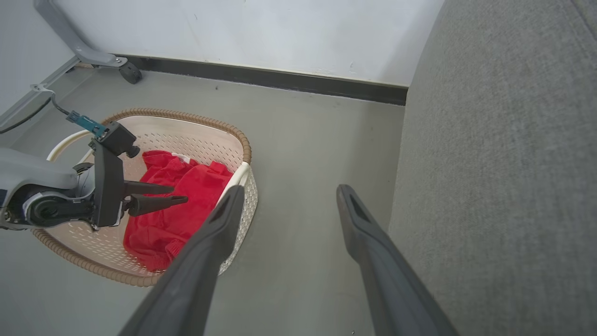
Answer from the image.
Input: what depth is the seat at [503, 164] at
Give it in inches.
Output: Depth: 4.0in.
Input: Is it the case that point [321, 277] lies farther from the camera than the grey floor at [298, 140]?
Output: No.
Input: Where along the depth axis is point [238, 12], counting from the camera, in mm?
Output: Estimated at 464mm.
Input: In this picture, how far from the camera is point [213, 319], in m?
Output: 0.347m or so.
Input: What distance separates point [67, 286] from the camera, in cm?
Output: That's 40.1cm.
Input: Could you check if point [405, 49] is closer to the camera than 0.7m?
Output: Yes.
